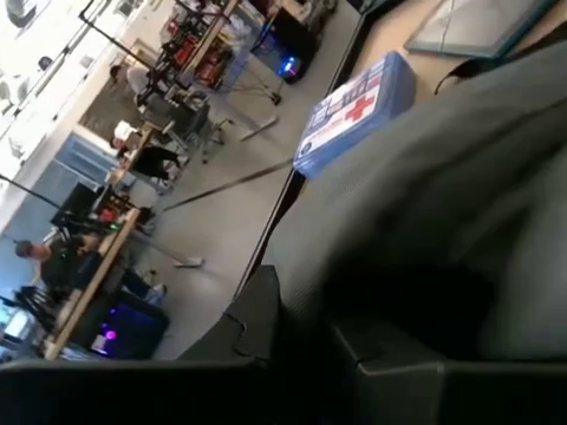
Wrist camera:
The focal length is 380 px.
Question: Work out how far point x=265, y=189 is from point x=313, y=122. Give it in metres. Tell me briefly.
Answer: They're about 2.45 m apart.

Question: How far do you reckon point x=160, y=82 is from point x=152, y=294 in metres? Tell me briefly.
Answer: Roughly 2.03 m in a straight line.

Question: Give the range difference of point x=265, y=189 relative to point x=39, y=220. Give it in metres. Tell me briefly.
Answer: Something like -0.77 m.

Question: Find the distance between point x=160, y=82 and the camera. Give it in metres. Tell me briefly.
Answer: Close to 3.64 m.

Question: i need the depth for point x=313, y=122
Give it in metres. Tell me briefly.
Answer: The camera is 0.54 m from point x=313, y=122.

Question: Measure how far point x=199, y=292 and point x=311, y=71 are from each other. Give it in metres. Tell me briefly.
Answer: Roughly 2.22 m in a straight line.

